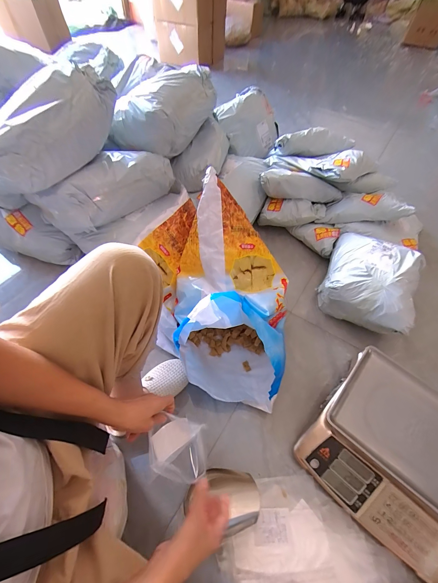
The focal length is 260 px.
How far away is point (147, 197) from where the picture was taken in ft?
2.74

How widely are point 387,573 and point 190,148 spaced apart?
1.23 metres

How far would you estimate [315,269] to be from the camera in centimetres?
93.9

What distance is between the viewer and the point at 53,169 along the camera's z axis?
2.090ft

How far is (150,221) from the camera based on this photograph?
2.587ft

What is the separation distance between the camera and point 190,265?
0.73 metres

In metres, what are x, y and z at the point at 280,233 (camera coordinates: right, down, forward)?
(0.238, -0.225, 1.010)

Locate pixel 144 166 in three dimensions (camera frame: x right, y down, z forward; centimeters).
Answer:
(-22.1, -37.1, 76.8)

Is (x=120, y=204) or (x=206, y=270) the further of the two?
(x=120, y=204)

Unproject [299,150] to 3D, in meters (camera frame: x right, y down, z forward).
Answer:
(0.301, -0.526, 0.968)

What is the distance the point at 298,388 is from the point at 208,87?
95.8 cm

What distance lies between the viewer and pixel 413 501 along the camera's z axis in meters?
0.52

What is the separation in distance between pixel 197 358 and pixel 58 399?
394mm

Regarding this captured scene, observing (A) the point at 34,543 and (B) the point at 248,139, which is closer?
(A) the point at 34,543

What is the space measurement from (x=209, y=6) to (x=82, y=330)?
6.042 feet

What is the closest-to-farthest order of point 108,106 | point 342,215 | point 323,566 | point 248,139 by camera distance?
point 323,566 < point 108,106 < point 342,215 < point 248,139

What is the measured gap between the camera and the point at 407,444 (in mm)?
563

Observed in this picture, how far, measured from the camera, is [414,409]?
605 millimetres

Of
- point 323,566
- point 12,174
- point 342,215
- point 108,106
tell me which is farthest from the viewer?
point 342,215

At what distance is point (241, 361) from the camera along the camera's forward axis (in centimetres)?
74.9

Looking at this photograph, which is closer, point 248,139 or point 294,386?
point 294,386

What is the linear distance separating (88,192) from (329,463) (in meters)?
0.88

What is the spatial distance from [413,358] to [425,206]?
0.71 m
